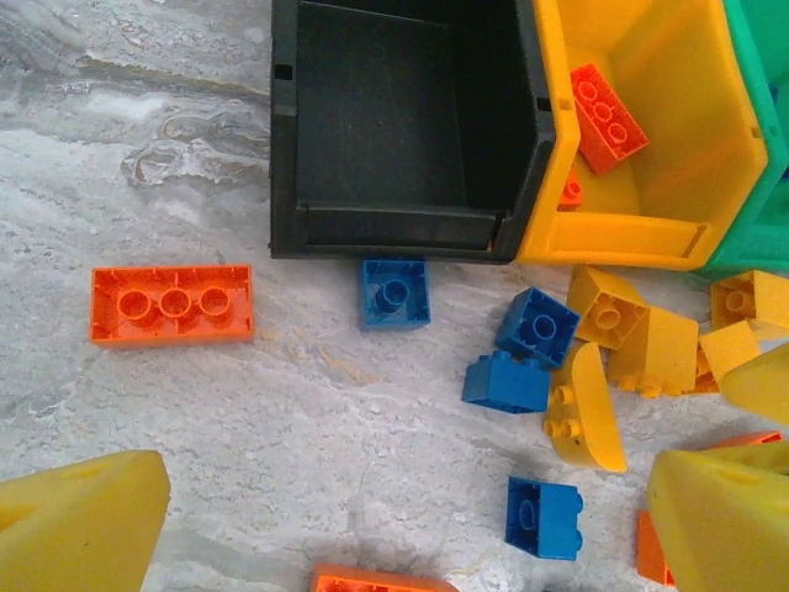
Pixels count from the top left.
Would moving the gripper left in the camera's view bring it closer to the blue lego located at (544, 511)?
No.
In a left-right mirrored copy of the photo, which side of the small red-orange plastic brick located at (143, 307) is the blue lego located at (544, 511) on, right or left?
Left.
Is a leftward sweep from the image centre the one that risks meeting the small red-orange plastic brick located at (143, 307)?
Yes.
